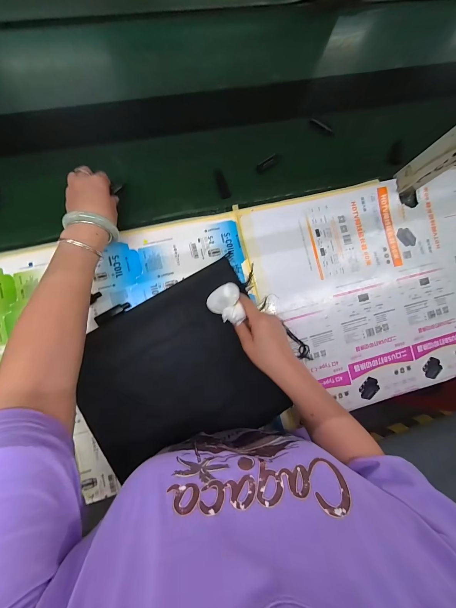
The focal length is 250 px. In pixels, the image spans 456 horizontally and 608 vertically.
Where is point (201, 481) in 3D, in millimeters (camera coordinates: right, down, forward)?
(-26, 172, 242)

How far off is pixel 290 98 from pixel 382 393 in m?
0.59

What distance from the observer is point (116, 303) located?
0.41 meters

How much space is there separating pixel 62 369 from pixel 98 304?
0.14 metres

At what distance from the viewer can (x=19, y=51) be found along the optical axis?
45.9 cm

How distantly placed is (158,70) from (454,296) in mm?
749

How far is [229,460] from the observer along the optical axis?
267 millimetres

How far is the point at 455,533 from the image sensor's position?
0.692 ft

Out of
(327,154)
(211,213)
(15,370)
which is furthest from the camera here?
(327,154)

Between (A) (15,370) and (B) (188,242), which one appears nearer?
(A) (15,370)

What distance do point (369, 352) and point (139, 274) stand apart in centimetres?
43.4

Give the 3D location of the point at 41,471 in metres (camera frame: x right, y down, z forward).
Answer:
(-0.149, 0.134, 0.199)

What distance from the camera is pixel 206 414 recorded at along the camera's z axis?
1.262 ft

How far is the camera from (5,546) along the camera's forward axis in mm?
160

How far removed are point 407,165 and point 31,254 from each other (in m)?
0.66

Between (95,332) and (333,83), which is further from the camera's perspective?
(333,83)

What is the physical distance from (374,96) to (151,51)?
46.5 centimetres

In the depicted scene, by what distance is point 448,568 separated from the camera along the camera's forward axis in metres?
0.18

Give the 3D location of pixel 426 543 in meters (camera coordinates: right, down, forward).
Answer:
(0.156, 0.189, 0.196)

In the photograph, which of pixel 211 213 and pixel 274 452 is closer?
pixel 274 452

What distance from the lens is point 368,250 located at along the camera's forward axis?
18.72 inches

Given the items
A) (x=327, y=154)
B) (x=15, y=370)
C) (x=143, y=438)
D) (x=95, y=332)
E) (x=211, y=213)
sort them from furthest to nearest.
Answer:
(x=327, y=154) > (x=211, y=213) > (x=95, y=332) > (x=143, y=438) > (x=15, y=370)

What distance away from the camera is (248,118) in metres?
0.50
